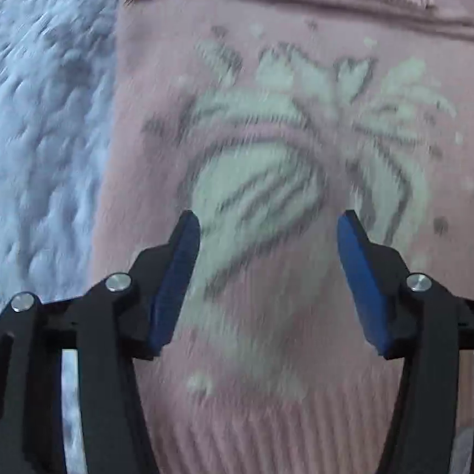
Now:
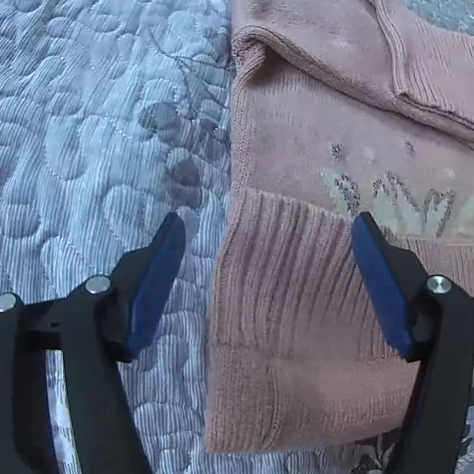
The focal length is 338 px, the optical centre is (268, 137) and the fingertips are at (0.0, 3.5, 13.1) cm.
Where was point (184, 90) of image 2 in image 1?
[78, 14]
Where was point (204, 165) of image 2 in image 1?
[96, 58]
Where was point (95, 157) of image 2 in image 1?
[13, 67]
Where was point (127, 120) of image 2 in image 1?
[35, 41]
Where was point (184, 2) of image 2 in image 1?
out of view
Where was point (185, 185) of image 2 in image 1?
[79, 71]
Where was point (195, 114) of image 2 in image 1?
[87, 27]
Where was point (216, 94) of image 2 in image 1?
[109, 14]
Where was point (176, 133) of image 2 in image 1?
[70, 40]
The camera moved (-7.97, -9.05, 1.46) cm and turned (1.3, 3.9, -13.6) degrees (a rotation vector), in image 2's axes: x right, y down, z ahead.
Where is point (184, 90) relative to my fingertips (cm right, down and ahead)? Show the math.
In image 1: (78, 14)
Lens distortion: too large to triangulate
Estimated depth ≈ 18.6 cm
Right of the camera ≈ -4.8 cm
Down from the camera ≈ -2.7 cm
Offset = (right, down, depth) − fingertips = (-4.8, -2.7, 18.6) − (0.0, 3.5, 13.1) = (-4.8, -6.2, 5.5) cm
Would the fingertips close on that exact spot? no
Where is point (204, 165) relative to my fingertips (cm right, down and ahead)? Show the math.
In image 1: (96, 58)
Lens distortion: too large to triangulate
Estimated depth ≈ 18.1 cm
Right of the camera = (x − centre x) × depth ÷ focal length = (204 − 268) × 18.1 ÷ 338 = -3.4 cm
Down from the camera = (y − centre y) × depth ÷ focal length = (165 − 137) × 18.1 ÷ 338 = 1.5 cm
Offset = (right, down, depth) − fingertips = (-3.4, 1.5, 18.1) − (0.0, 3.5, 13.1) = (-3.4, -2.0, 5.0) cm
Would the fingertips close on that exact spot? no
